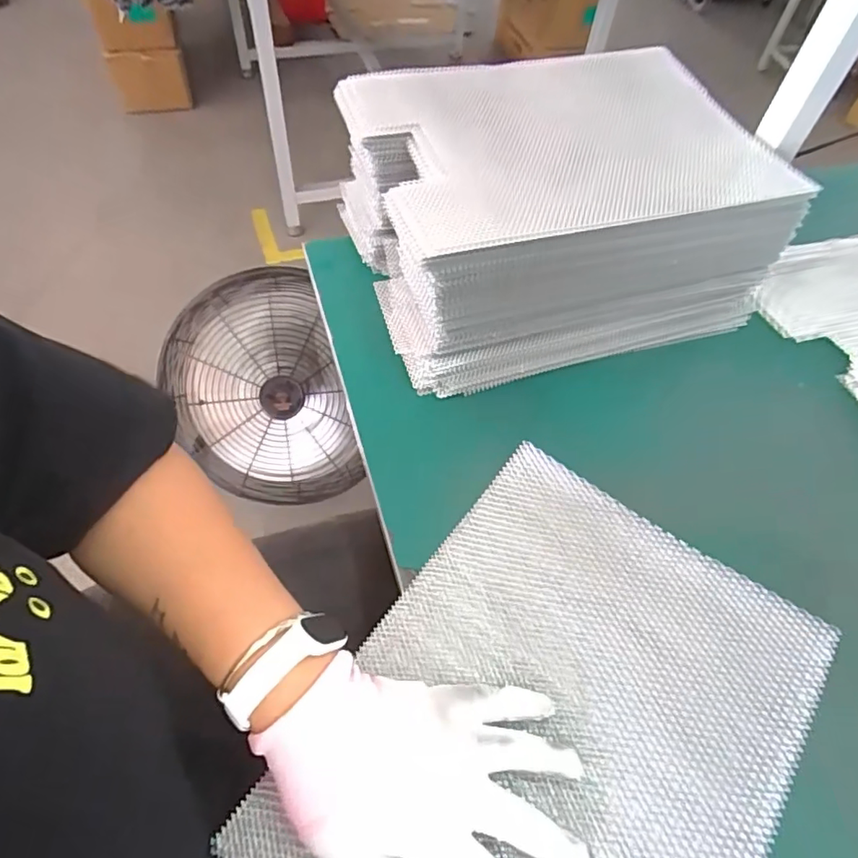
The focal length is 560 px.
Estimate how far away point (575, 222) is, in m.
0.460
